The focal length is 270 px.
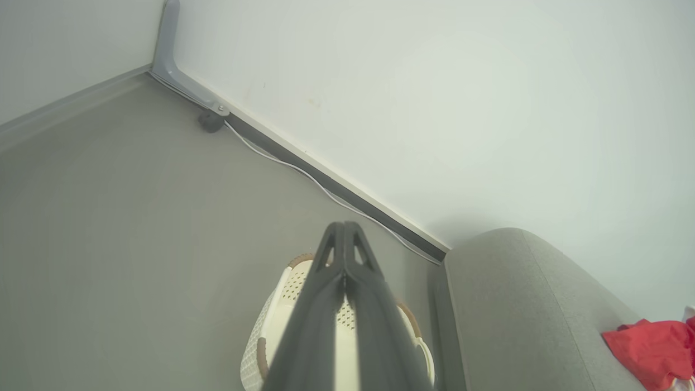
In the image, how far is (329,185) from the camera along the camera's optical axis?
86.8 cm

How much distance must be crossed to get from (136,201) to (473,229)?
3.031 feet

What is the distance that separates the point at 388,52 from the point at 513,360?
0.69 metres

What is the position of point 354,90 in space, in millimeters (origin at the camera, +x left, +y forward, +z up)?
(-20, 687, 263)

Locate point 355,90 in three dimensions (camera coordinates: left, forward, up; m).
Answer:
(-0.024, 0.686, 0.261)

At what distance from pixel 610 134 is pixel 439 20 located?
511mm

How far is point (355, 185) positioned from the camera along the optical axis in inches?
33.86

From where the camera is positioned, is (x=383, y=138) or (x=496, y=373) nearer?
(x=496, y=373)

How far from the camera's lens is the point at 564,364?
0.42 m

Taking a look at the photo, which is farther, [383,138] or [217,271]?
[383,138]

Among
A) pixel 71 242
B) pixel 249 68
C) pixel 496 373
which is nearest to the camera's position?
pixel 71 242

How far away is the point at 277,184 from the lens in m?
0.76

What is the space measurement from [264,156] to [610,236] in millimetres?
1113

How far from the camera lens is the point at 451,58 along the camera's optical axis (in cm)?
60.7

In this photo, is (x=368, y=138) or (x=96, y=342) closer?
(x=96, y=342)

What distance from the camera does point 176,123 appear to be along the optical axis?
0.69 meters

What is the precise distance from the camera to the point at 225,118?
29.58 inches

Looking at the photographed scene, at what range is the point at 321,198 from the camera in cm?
83.7

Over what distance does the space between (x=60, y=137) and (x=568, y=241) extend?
4.475 feet

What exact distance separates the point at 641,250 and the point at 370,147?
953mm

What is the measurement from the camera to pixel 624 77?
55.8 cm

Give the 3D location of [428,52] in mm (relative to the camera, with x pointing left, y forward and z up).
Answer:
(-183, 609, 319)

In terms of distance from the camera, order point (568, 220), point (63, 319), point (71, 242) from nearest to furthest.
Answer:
1. point (63, 319)
2. point (71, 242)
3. point (568, 220)
